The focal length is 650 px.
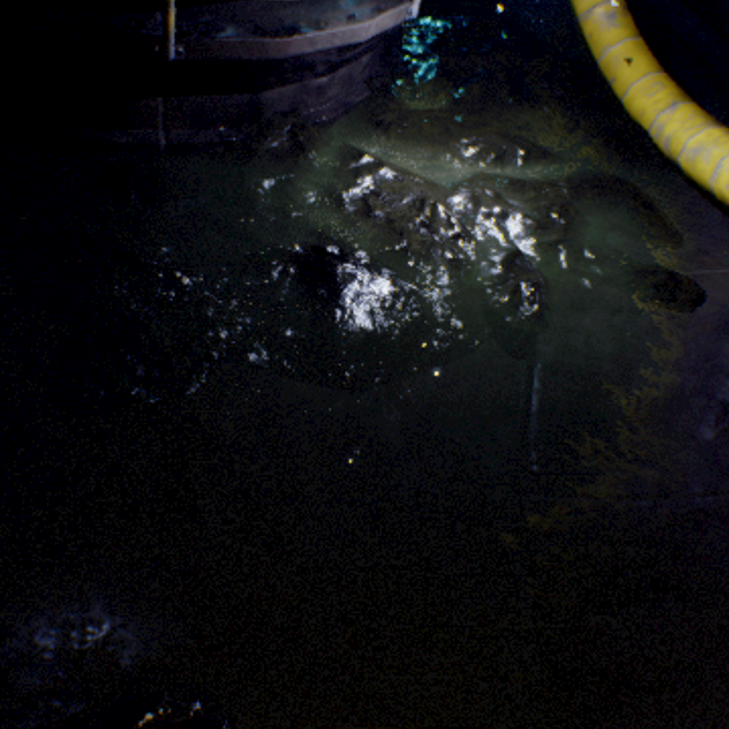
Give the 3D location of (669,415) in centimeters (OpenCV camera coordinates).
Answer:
(150, 23, 334)

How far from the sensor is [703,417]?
3.30 metres

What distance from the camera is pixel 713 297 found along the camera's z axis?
394 centimetres

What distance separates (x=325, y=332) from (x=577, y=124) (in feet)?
10.9

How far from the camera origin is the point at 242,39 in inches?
131

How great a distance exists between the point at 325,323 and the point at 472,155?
2.00 m

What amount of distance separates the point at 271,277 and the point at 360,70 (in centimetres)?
216

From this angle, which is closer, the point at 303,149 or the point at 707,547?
the point at 707,547

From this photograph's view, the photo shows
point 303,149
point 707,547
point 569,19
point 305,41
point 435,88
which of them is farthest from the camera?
point 569,19

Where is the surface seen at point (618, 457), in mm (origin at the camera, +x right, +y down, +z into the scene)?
(1173, 415, 3150)

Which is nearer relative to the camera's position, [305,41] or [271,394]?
[271,394]

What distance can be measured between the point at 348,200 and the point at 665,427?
82.8 inches

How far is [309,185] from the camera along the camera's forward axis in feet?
13.2

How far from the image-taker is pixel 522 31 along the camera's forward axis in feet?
19.8

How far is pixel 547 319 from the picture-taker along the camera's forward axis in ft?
12.0

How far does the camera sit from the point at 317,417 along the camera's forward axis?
10.2 feet

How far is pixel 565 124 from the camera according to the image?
207 inches

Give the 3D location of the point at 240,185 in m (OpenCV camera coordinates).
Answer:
(-0.77, -1.11, 3.87)

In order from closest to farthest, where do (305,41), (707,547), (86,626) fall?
(86,626) → (707,547) → (305,41)

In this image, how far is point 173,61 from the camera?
327cm

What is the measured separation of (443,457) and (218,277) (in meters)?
1.49

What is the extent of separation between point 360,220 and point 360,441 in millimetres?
1393
